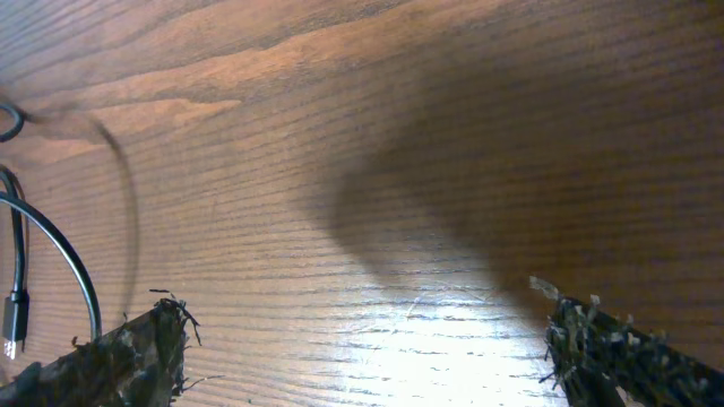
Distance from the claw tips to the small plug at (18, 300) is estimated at 10.5 in.
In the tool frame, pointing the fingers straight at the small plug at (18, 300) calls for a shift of 8.8 in left and 3.4 in down.
